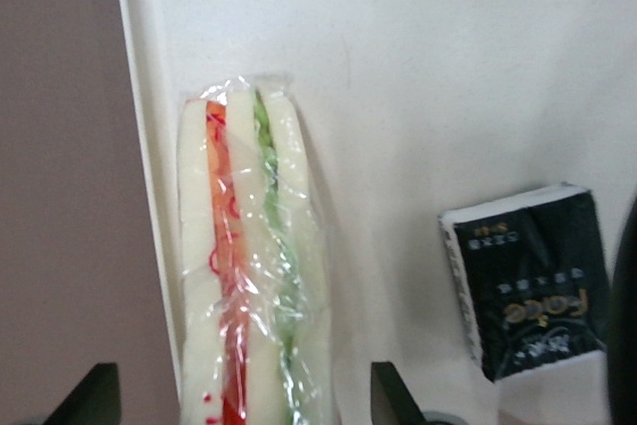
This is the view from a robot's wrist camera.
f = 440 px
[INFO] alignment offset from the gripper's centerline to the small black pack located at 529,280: right 107 mm, then up 27 mm
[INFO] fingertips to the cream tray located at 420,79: 135 mm
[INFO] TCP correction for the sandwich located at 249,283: right 1 mm, then up 34 mm
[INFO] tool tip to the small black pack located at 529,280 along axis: 18 mm
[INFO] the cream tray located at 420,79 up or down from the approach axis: up
